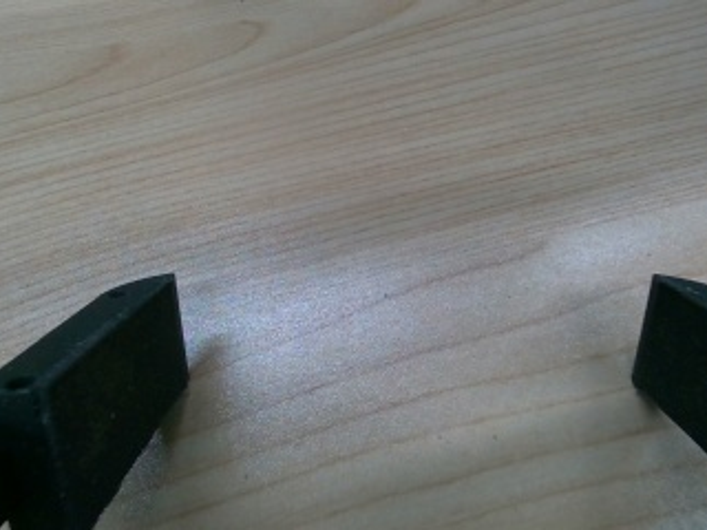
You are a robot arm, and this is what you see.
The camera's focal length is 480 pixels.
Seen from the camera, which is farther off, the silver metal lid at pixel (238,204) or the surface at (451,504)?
no silver metal lid visible
the depth at the table at pixel (356,133), in meters?
0.147
